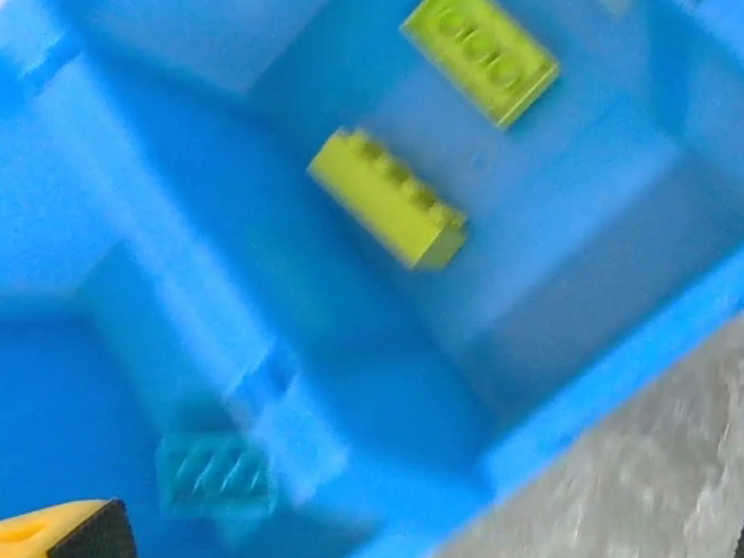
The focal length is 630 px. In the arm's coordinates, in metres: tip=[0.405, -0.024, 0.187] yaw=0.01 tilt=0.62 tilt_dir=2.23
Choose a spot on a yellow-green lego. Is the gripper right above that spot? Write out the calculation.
Yellow-green lego: pixel (460, 26)
Going straight down, the gripper lands at: (580, 413)
Gap right in the picture ~ -0.054 m
Gap up in the picture ~ 0.151 m
Picture right, in the arm's axes = (cos(yaw), sin(yaw)) = (cos(0.01), sin(0.01)) = (1.000, 0.010)
Picture up, in the arm's axes = (-sin(yaw), cos(yaw)) = (-0.010, 1.000)
Move = gap right * picture right + gap up * picture up = -0.054 * (1.000, 0.010) + 0.151 * (-0.010, 1.000) = (-0.056, 0.150) m
Target = tip + move = (0.405, -0.024) + (-0.056, 0.150) = (0.349, 0.126) m
Length of the move = sqrt((-0.056)**2 + 0.150**2) = 0.160 m
Lined up (within 0.02 m)? 0.160 >= 0.02, so no
